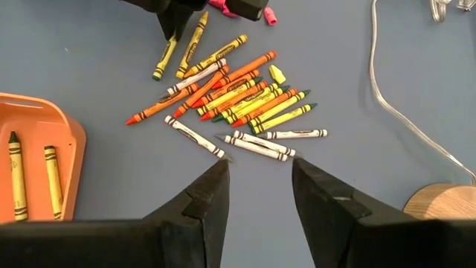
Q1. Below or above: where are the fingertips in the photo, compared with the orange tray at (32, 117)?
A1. The fingertips appear below the orange tray at (32, 117) in the photo.

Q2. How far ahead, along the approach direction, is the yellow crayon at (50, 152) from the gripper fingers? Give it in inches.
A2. About 5.1 inches.

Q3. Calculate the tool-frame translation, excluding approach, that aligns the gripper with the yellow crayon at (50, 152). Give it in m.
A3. It's 0.205 meters to the left and 0.050 meters down.

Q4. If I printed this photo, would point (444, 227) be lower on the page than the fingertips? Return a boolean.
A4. True.

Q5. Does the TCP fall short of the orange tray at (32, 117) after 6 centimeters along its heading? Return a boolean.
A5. True

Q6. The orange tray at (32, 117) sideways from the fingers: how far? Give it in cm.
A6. Just about 22.6 centimeters to the left.

